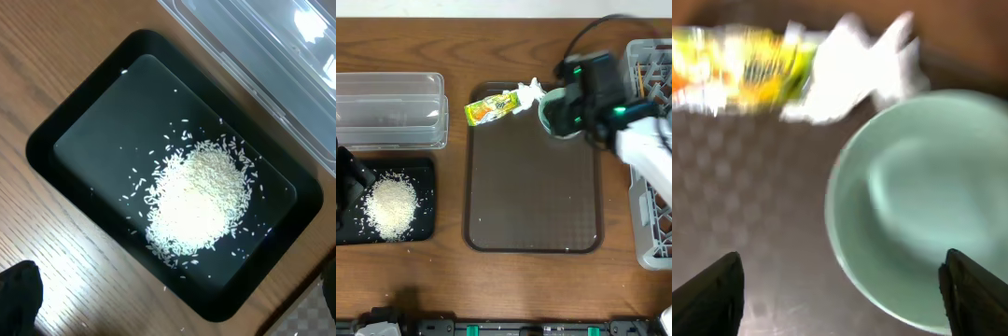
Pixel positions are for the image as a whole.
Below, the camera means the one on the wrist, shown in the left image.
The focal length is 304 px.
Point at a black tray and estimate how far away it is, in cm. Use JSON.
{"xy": [86, 131], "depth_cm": 33.9}
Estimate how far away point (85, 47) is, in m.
0.345
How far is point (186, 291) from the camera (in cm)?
34.2
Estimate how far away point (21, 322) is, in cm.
8.4
